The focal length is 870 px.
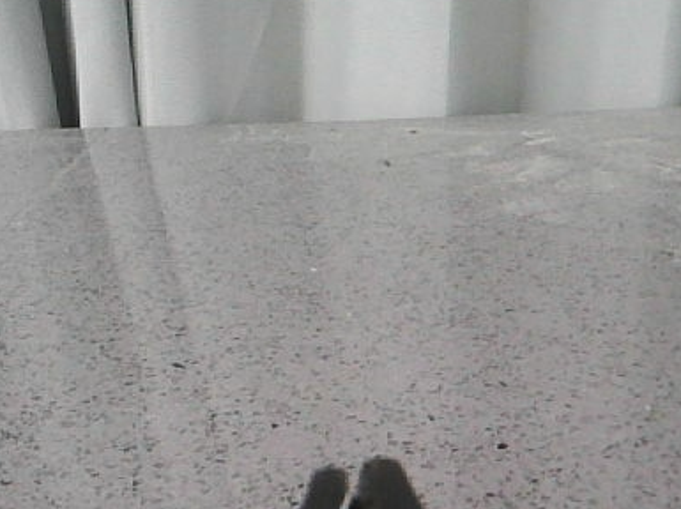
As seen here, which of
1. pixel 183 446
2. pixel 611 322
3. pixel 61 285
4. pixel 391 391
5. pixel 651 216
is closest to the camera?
pixel 183 446

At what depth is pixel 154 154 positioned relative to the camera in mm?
596

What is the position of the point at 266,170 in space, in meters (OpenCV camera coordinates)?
(-0.047, -0.053, 0.554)

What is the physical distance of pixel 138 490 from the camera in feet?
0.855

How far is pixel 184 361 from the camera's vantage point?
331 mm

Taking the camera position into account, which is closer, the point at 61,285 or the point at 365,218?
the point at 61,285

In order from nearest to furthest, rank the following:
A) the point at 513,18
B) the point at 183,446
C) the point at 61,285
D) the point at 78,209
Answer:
1. the point at 183,446
2. the point at 61,285
3. the point at 78,209
4. the point at 513,18

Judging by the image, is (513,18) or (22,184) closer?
(22,184)

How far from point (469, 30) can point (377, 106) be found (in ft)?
0.283

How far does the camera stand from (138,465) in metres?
0.272

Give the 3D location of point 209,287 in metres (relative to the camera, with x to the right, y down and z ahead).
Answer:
(-0.059, 0.015, 0.394)

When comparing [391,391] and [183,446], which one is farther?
[391,391]

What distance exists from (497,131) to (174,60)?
0.238 meters

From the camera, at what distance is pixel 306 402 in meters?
0.301

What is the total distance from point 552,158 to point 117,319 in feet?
1.007

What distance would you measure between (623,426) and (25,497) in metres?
0.187

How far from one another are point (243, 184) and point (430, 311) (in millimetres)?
204

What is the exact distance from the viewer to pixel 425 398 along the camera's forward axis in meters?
0.300

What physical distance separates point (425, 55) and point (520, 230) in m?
0.243

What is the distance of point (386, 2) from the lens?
630 millimetres

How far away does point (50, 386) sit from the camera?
31.9 cm

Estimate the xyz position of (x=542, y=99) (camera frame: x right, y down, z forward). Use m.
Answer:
(0.153, -0.117, 0.665)

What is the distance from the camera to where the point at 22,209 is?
0.502 meters
